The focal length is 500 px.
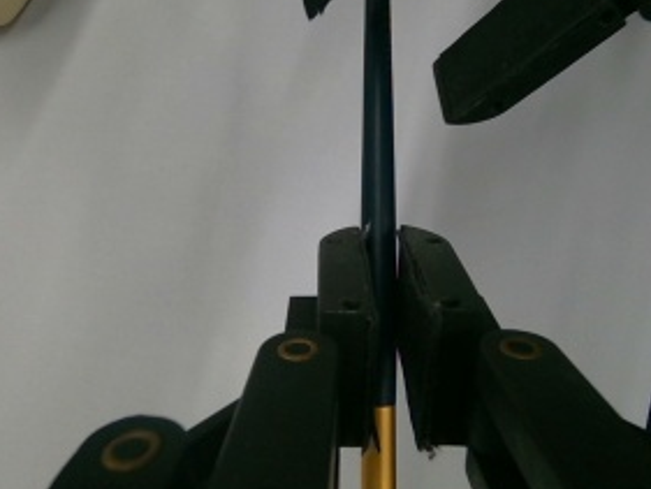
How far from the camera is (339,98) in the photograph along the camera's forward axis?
0.674 feet

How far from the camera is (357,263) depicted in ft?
0.29

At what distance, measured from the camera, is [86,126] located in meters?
0.20

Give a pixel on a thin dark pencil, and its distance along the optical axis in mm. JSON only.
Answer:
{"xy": [376, 137], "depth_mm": 94}

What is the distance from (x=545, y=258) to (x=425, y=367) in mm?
138

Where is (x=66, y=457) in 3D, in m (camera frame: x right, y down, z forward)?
(-0.094, 0.077, 0.182)

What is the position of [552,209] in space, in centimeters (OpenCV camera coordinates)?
(9.0, -1.4, 19.8)

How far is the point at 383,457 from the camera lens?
0.285 ft

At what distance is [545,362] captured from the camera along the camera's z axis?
0.07 metres

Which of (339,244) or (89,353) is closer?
(339,244)

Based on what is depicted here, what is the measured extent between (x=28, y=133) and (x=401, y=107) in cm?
15.1

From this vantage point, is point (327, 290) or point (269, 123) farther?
point (269, 123)

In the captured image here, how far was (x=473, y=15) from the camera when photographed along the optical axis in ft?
0.69

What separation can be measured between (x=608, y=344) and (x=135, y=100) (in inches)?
8.24

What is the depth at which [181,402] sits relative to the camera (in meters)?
0.18

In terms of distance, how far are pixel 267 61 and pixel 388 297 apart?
148 mm

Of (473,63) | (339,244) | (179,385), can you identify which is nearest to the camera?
(339,244)

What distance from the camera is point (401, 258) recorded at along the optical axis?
0.311 ft
